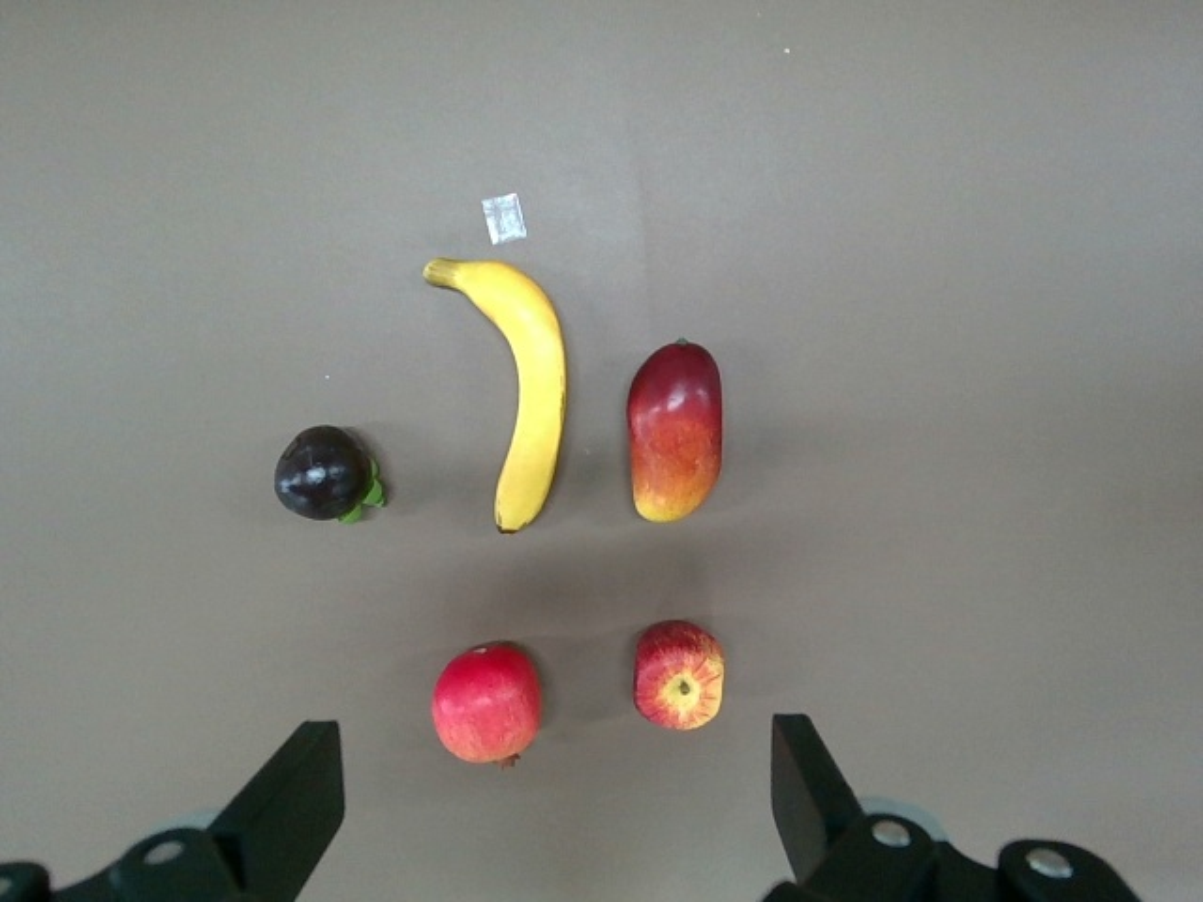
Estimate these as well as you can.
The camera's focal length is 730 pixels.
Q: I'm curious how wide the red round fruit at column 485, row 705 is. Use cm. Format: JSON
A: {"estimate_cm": 7.3}
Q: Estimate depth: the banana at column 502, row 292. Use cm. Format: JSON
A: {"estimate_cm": 47.0}
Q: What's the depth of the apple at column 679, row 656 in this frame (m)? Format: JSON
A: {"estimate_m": 0.492}
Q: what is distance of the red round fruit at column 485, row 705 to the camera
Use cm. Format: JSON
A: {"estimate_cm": 48.7}
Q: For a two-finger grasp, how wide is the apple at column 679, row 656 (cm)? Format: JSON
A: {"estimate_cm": 5.9}
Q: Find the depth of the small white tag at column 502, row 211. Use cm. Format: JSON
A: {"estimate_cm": 48.7}
